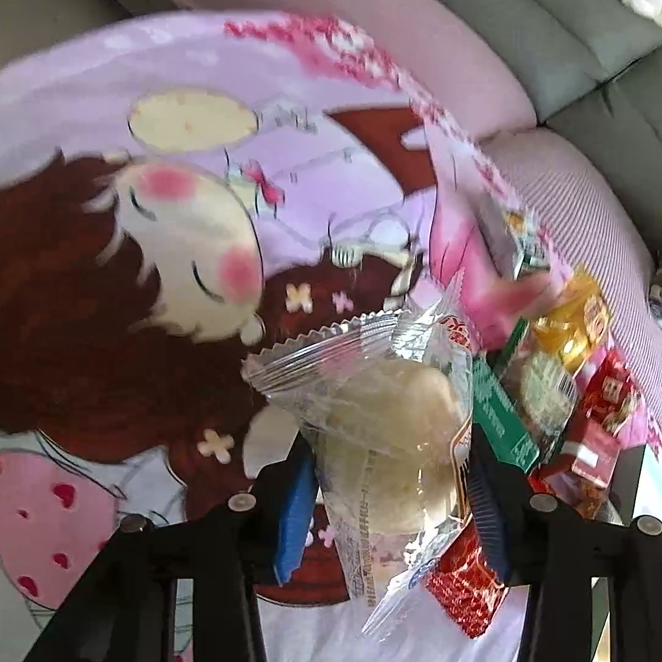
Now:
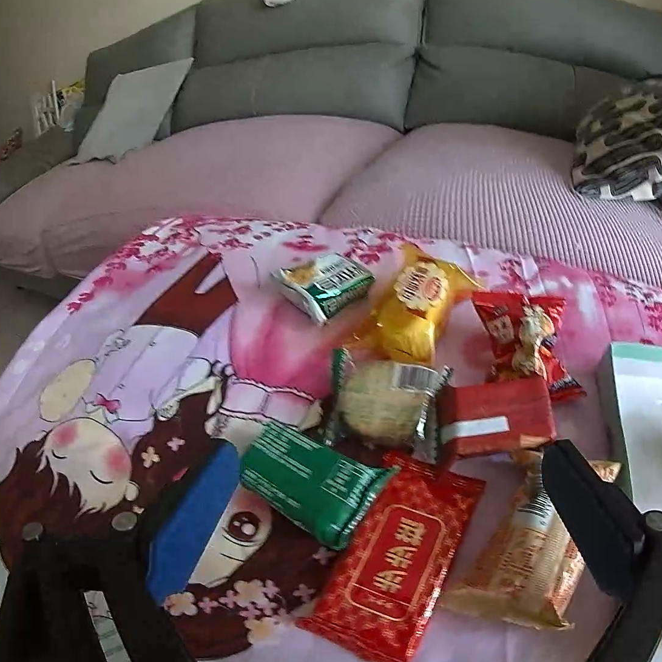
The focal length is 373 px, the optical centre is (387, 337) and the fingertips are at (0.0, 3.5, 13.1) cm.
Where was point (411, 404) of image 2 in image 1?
[561, 409]
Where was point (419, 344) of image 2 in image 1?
[572, 360]
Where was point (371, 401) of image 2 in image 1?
[541, 388]
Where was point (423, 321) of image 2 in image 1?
[585, 346]
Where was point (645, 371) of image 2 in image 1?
[648, 476]
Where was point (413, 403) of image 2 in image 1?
[562, 409]
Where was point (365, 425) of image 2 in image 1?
[532, 407]
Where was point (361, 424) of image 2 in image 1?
[530, 404]
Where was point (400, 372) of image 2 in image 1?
[563, 377]
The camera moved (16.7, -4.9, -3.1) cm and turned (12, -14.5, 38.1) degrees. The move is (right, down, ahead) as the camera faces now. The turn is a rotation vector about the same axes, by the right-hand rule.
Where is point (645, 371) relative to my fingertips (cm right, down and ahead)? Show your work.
Match in image 1: (648, 476)
Lens distortion: too large to triangulate
Depth by eye ~ 23.9 cm
Right of the camera ~ 20.1 cm
Down from the camera ~ 2.6 cm
From the fingertips = (right, down, depth) - fingertips = (20.1, 2.6, 23.9) - (0.0, 3.5, 13.1) = (20.1, -0.9, 10.8) cm
Would closing now pinch that exact spot? no
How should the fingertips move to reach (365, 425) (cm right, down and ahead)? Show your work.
Match in image 1: (532, 407)
Lens distortion: small
Without the rotation = (532, 407) rotated by (-12, 14.5, -38.1) degrees = (700, 341)
Disparity in x = 700 - 365 = 335 px
Pixels from centre = 700 - 387 = 313 px
Depth = (focal length * move right - pixels from centre * move ahead) / disparity = (373 * 16.7 - 313 * (-3.1)) / 335 = (6229.1 - (-970.3)) / 335 = 7199.4 / 335 = 21.5 cm
Right of the camera = (x - centre x) * depth / focal length = (365 - 387) * 21.5 / 373 = -1.3 cm
Down from the camera = (y - centre y) * depth / focal length = (425 - 337) * 21.5 / 373 = 5.1 cm
From the fingertips = (right, down, depth) - fingertips = (-1.3, 5.1, 21.5) - (0.0, 3.5, 13.1) = (-1.3, 1.6, 8.4) cm
Would closing now pinch that exact spot? no
